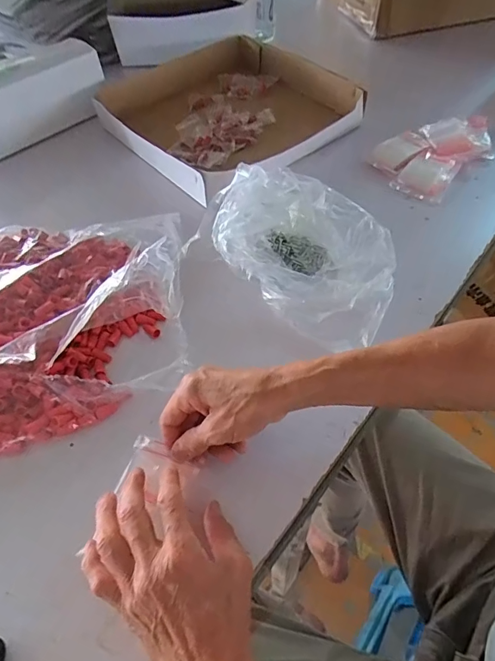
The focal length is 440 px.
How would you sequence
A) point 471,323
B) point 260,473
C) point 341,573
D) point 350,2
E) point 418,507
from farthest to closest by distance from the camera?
point 350,2, point 341,573, point 418,507, point 260,473, point 471,323

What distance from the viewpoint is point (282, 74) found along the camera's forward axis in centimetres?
84.6

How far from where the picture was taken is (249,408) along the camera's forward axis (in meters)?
0.359

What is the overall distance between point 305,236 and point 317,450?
0.977 feet

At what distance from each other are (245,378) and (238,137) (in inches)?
21.22

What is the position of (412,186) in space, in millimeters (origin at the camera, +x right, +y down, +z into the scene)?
(243, -212, 642)

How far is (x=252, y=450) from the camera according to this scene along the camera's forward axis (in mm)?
411

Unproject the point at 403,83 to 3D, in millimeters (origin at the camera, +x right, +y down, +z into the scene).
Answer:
(365, -579, 1020)

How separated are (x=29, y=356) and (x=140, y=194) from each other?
0.422 metres

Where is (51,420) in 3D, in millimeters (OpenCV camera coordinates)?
(-198, 91, 440)

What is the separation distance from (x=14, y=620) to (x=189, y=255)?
433 mm

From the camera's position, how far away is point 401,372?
0.357 meters

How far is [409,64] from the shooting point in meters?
1.007

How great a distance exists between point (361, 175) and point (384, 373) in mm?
416

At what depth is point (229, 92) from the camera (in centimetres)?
88.6

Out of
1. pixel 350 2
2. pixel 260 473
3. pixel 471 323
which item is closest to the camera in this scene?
pixel 471 323

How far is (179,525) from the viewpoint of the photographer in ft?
1.072

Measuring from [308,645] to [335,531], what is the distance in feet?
1.049

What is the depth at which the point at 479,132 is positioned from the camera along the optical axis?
0.704m

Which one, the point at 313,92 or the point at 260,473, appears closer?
the point at 260,473

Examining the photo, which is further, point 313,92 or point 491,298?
point 491,298

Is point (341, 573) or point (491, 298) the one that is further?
point (491, 298)

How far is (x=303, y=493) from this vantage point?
0.396 metres
